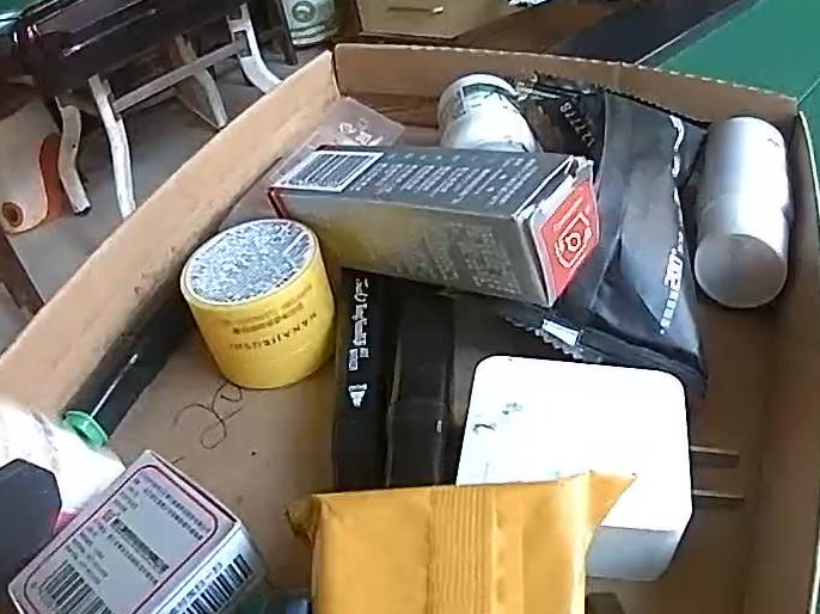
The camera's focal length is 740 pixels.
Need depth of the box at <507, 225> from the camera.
approx. 158 mm

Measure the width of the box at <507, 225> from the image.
approx. 36 mm

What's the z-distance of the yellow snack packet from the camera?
approx. 109 mm

